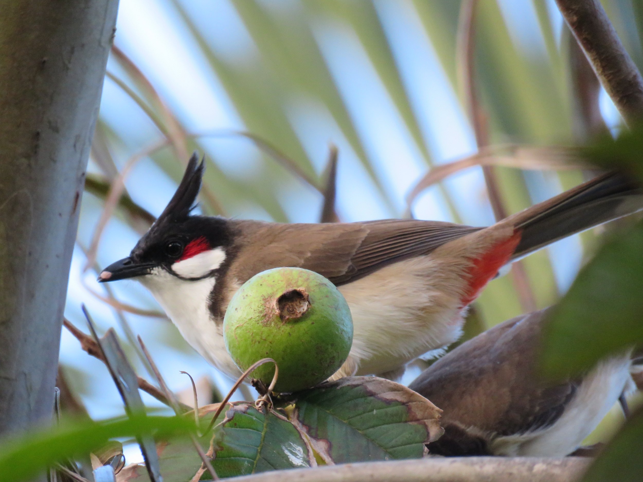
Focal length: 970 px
farther of the red-whiskered bulbul @ (x=517, y=394) and the green guava fruit: The red-whiskered bulbul.
the green guava fruit physical width: 38mm.
the red-whiskered bulbul @ (x=517, y=394) ↔ the green leaf with brown edge @ (x=366, y=420) distance: 102mm.
